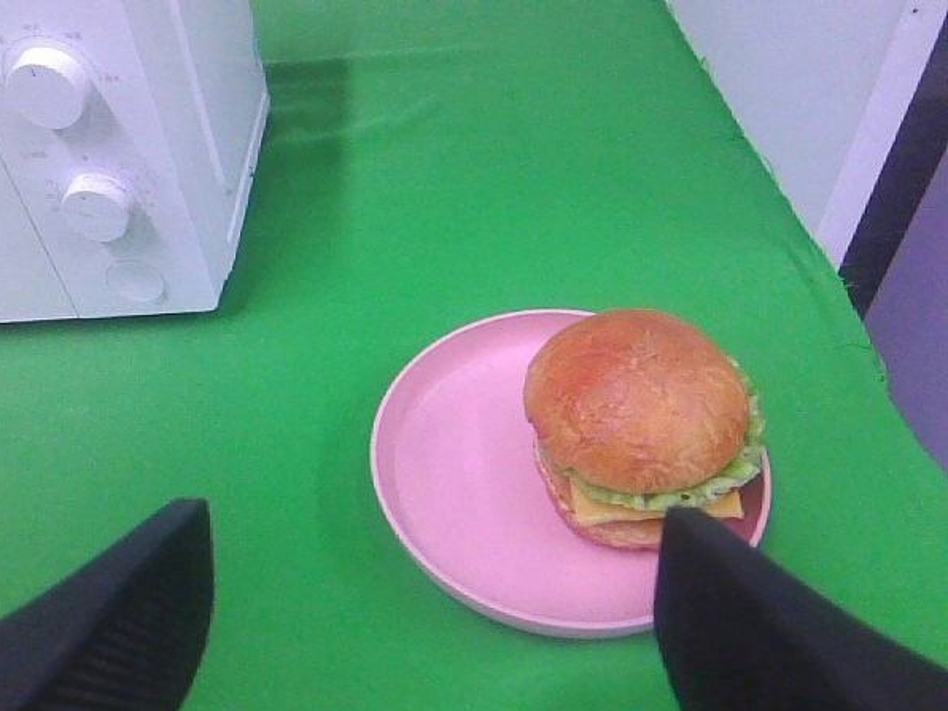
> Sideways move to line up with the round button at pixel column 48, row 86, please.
Left by 188 millimetres
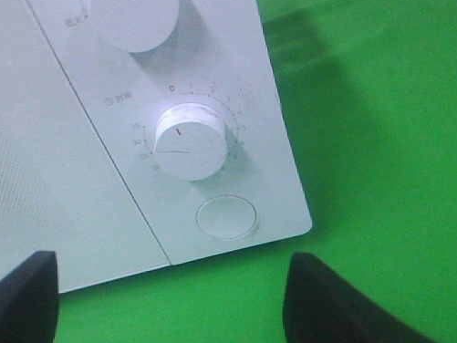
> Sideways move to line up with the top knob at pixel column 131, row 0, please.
Left by 14 millimetres
